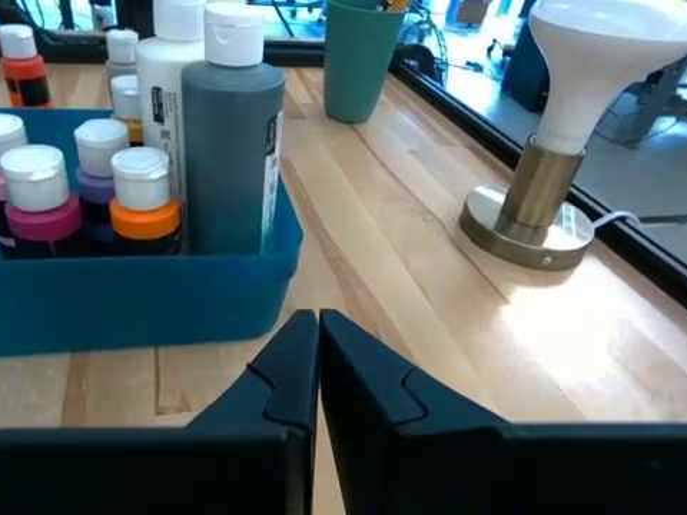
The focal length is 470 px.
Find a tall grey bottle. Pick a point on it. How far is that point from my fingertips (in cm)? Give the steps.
Where the fingertips would meet: at (326, 335), depth ~ 10.9 cm
Tall grey bottle: at (232, 85), depth ~ 20.3 cm
Forward = object depth - fingertip depth = 20.3 - 10.9 = 9.4 cm
Right of the fingertips ~ -3.2 cm
Down from the fingertips ~ -9.3 cm
Distance = sqrt(forward**2 + right**2 + down**2) = sqrt(9.4**2 + (-3.2)**2 + (-9.3)**2) = 13.6 cm
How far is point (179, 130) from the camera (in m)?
0.25
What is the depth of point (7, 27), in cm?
39.0
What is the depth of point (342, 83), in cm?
52.0
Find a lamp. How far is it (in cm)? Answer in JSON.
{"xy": [607, 40], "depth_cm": 25.6}
